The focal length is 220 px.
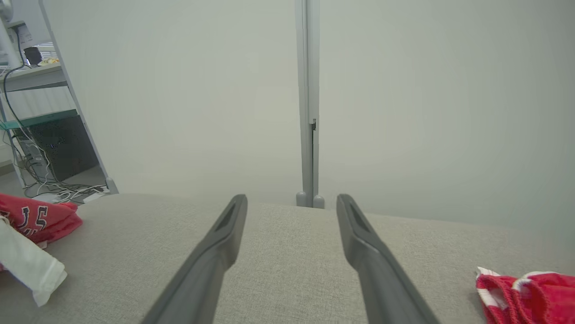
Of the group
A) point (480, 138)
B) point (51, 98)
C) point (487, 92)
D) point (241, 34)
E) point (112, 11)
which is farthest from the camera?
point (51, 98)

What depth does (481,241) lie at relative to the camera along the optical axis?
1.183 feet

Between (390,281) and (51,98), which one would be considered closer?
(390,281)

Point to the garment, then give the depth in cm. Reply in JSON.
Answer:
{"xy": [35, 218], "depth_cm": 37.7}

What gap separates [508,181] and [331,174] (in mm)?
487

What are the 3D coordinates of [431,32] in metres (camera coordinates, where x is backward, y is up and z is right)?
(-0.506, 0.349, 0.342)

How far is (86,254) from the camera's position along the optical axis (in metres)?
0.37

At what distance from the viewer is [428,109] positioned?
574 millimetres

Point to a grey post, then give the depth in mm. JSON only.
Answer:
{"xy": [308, 104], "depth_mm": 678}

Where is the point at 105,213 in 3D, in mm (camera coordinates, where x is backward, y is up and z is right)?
(-507, -79, -420)

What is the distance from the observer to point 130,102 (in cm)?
86.2

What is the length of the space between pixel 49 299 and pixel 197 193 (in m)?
0.69

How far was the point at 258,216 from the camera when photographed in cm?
45.5

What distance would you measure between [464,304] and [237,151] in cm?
73.4

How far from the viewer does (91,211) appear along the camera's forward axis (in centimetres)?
52.9

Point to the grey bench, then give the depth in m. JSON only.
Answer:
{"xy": [278, 251], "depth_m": 0.346}

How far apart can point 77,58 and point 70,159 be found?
1.45 metres

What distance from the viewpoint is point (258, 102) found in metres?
0.72

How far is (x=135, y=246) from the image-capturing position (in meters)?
0.38
